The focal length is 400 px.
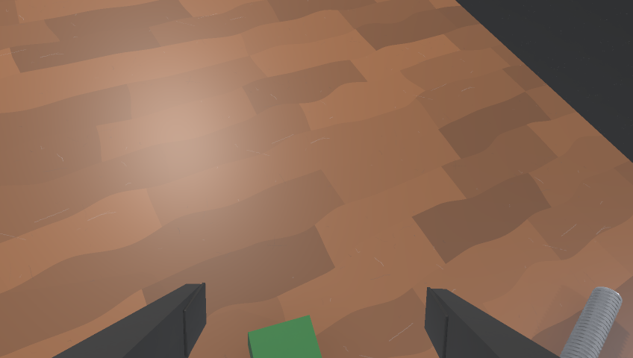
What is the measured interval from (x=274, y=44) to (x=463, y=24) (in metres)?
0.204

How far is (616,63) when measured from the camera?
2.052 meters

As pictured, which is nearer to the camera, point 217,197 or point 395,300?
point 395,300

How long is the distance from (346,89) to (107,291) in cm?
22.8

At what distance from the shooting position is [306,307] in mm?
231

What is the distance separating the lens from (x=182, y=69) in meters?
0.321

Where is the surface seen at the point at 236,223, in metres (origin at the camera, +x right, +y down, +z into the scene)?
(-0.051, 0.028, 0.253)

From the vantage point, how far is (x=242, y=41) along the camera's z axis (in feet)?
1.147

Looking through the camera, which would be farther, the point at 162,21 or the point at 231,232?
the point at 162,21

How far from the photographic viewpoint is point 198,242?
9.56 inches

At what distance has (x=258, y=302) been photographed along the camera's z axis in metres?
0.228

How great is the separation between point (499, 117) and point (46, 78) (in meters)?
0.361

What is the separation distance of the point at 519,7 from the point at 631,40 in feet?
2.086

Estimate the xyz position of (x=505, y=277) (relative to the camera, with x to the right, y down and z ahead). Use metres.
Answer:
(0.123, 0.064, 0.260)

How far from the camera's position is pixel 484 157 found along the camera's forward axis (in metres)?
0.315

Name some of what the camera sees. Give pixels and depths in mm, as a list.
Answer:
- bolt (593, 324): 231 mm

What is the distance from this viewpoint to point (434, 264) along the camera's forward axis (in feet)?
0.845

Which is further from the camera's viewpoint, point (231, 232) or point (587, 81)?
point (587, 81)
